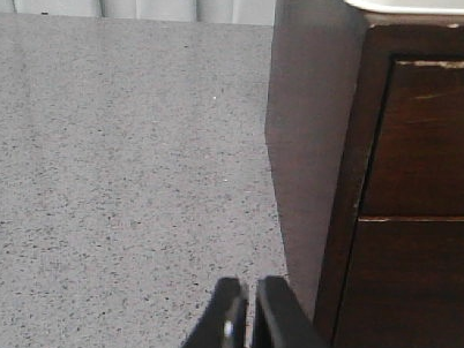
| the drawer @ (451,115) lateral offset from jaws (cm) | 8 to the right |
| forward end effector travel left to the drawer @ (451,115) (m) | 0.13 |
